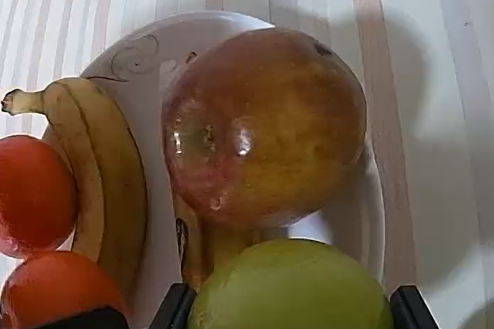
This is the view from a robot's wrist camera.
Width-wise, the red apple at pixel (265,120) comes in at 6.2 centimetres.
